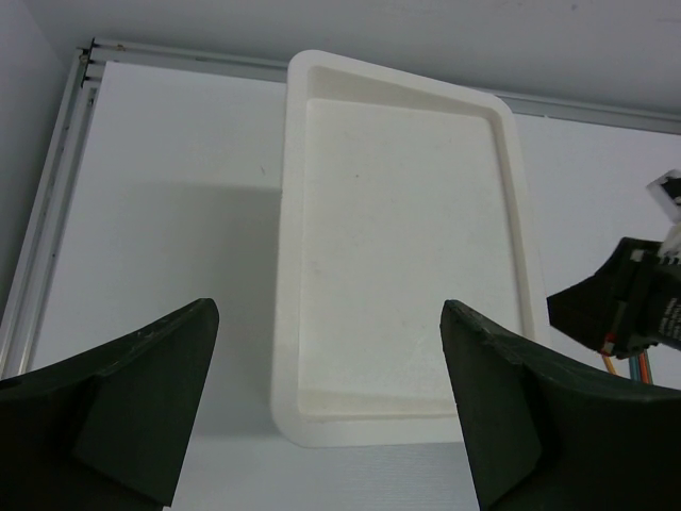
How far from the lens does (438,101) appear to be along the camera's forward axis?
0.333m

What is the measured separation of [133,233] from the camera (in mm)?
528

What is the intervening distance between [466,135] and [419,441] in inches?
9.41

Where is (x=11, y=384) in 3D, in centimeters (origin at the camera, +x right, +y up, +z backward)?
(-6.0, -2.2, -7.5)

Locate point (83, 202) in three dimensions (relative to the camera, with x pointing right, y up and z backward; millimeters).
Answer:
(-335, 75, -531)

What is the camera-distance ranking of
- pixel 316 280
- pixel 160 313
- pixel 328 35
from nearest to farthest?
pixel 316 280 < pixel 160 313 < pixel 328 35

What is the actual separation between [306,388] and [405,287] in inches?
3.79

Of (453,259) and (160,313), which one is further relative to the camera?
(160,313)

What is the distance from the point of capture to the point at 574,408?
0.064 metres

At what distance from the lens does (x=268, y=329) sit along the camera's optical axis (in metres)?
0.515

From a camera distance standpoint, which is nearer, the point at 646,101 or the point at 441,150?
the point at 441,150

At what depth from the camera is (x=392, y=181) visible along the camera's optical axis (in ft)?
1.039

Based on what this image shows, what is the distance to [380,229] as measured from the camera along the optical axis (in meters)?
0.302

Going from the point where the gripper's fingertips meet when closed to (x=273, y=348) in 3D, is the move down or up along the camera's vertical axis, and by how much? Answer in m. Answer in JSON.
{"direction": "down", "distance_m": 0.034}

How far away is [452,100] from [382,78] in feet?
0.200

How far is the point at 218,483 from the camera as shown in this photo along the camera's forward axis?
44.8 cm

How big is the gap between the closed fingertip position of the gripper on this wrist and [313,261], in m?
0.132

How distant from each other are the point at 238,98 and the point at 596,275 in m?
0.531

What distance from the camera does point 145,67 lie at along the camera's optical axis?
2.029 feet

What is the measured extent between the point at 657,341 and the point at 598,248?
0.362 m

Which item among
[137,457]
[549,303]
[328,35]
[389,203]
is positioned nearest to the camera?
[137,457]

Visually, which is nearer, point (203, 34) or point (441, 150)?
point (441, 150)

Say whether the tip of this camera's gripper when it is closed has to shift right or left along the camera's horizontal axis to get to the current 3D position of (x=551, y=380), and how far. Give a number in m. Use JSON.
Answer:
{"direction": "right", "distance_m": 0.044}

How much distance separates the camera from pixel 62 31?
0.619m

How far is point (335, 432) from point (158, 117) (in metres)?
0.537

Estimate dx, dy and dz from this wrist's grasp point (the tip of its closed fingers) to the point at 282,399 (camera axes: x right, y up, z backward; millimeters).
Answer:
(-28, -60, -81)

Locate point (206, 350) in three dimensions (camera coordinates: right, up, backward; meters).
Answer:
(-0.046, -0.030, -0.141)
